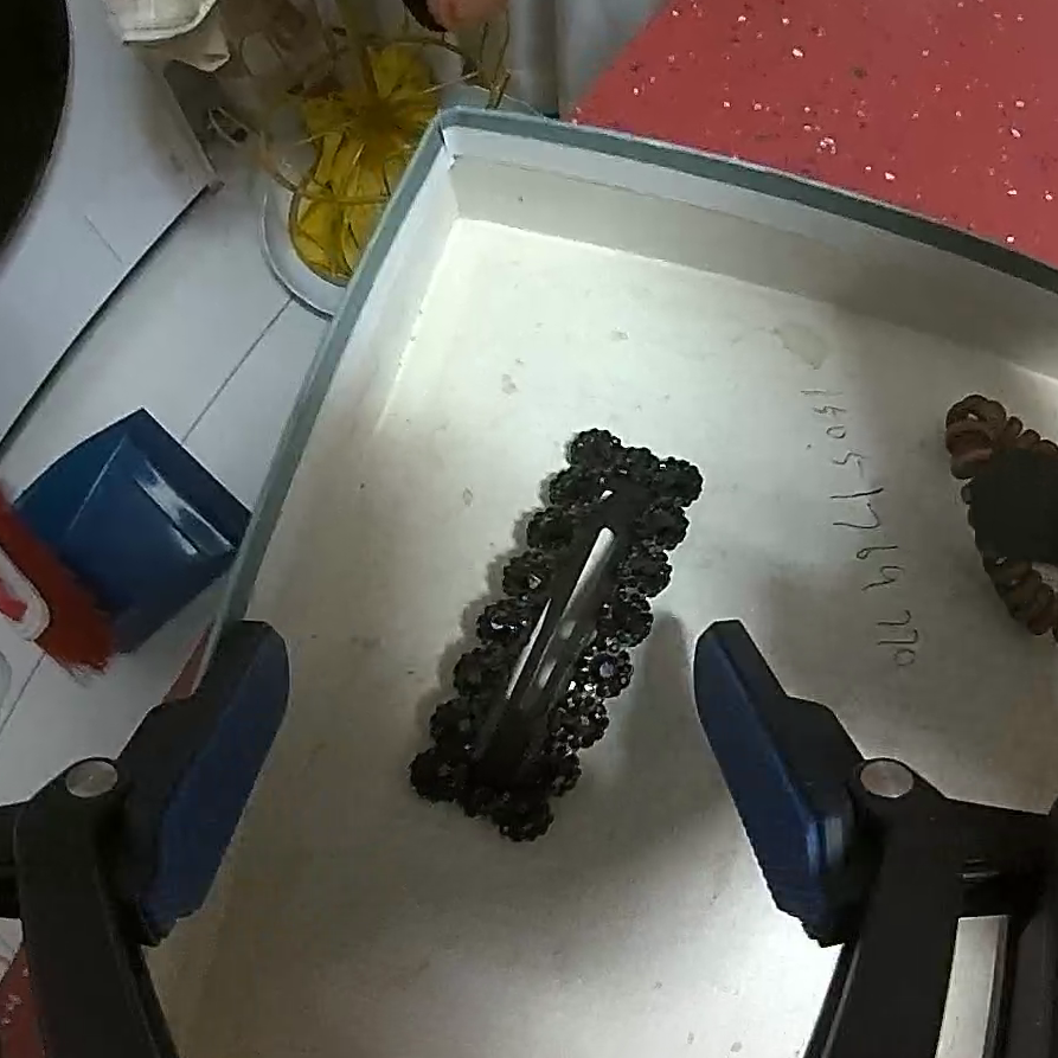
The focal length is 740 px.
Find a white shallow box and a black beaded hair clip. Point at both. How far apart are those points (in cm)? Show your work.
White shallow box: pixel (399, 988), depth ≈ 11.4 cm
Black beaded hair clip: pixel (544, 667), depth ≈ 13.1 cm
Difference across the image ≈ 7.1 cm
Depth difference = 13.1 − 11.4 = 1.7 cm
Straight-line distance = √(difference across the image² + depth difference²) = √(7.1² + 1.7²) = 7.3 cm
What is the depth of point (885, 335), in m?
0.160
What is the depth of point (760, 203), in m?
0.146
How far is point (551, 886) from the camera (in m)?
0.121
